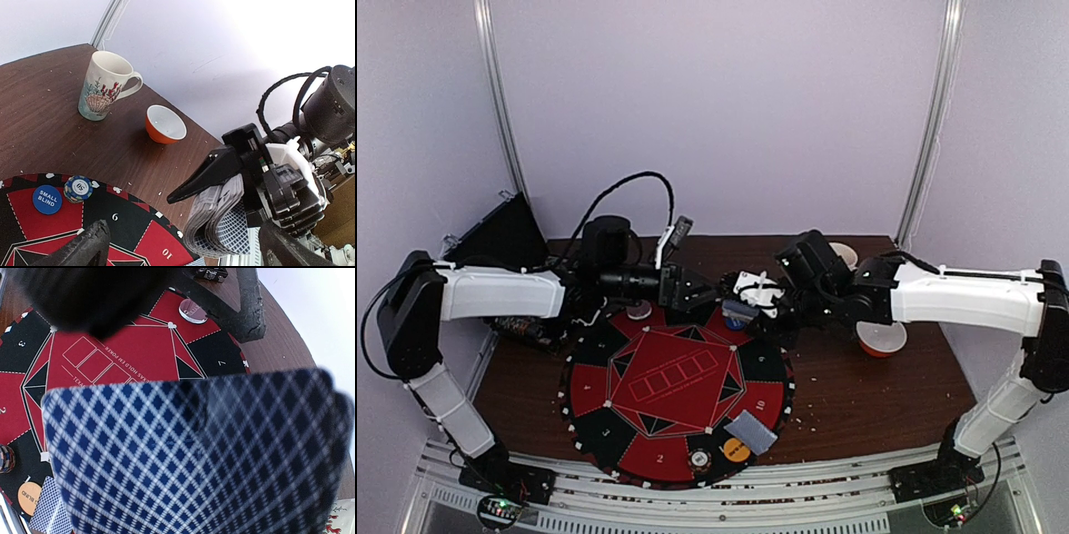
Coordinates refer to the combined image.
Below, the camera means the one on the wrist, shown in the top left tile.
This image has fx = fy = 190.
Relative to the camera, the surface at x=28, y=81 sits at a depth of 330 millimetres.
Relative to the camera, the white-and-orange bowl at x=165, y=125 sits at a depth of 510 millimetres.
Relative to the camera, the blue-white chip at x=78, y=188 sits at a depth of 243 millimetres.
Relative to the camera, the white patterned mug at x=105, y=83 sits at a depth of 324 millimetres.
